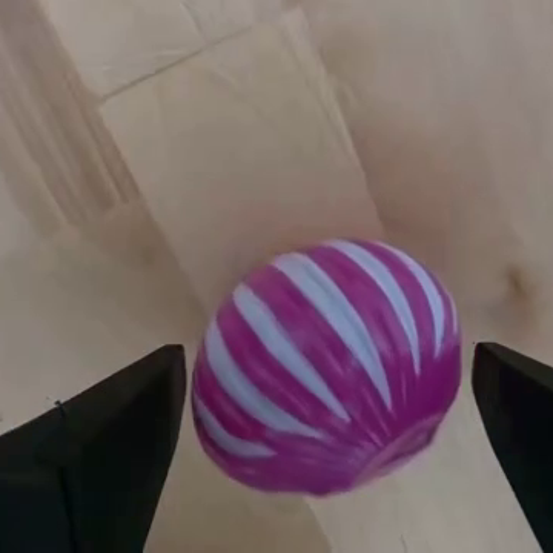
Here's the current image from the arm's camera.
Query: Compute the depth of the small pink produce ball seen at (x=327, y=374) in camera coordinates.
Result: 0.085 metres
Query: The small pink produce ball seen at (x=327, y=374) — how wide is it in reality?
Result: 0.050 metres
